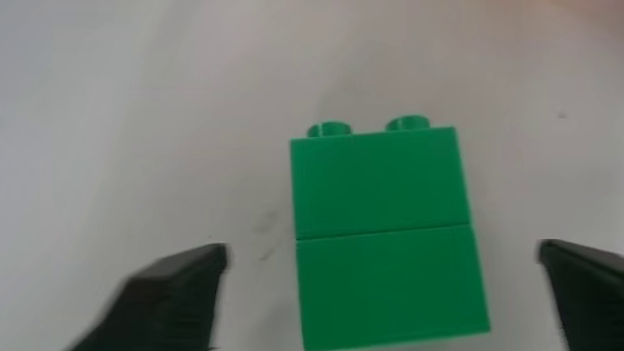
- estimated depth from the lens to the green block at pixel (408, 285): 9cm
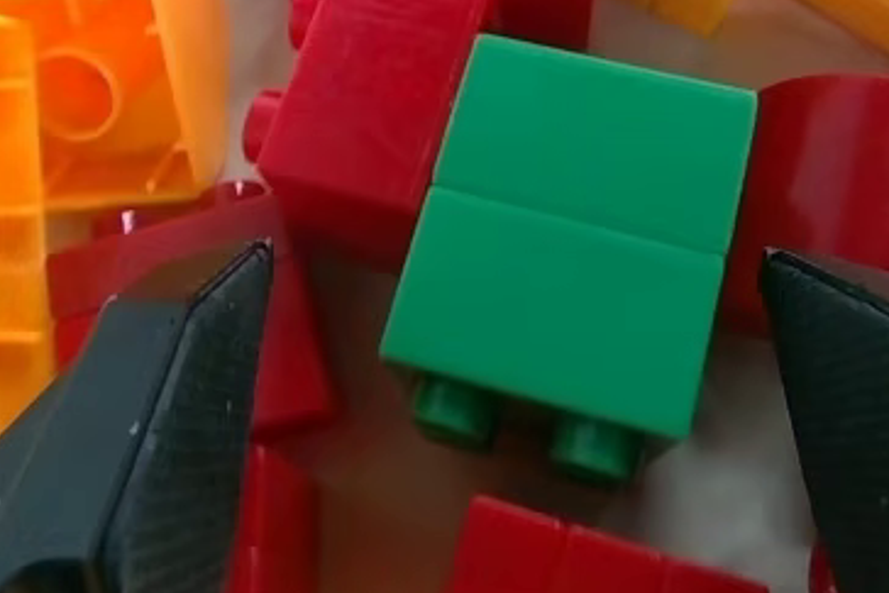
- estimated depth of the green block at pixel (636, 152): 10cm
